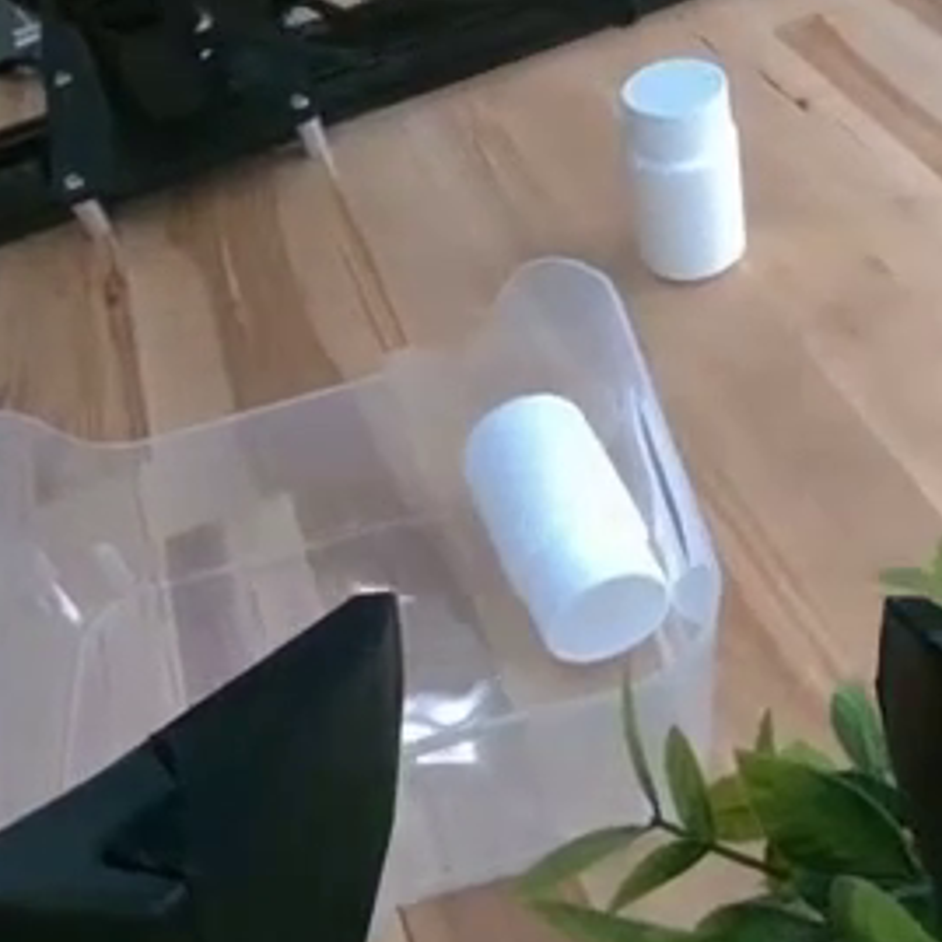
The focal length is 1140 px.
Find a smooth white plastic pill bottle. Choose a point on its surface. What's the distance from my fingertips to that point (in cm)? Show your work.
Where the fingertips would meet: at (656, 641), depth ≈ 10.9 cm
Smooth white plastic pill bottle: at (565, 527), depth ≈ 30.0 cm
Forward = object depth - fingertip depth = 30.0 - 10.9 = 19.1 cm
Right of the fingertips ≈ -0.5 cm
Down from the fingertips ≈ 0.2 cm
Distance = √(forward² + right² + down²) = √(19.1² + (-0.5)² + 0.2²) = 19.1 cm
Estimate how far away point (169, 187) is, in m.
0.53
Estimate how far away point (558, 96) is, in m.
0.53
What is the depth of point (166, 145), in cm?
51.9
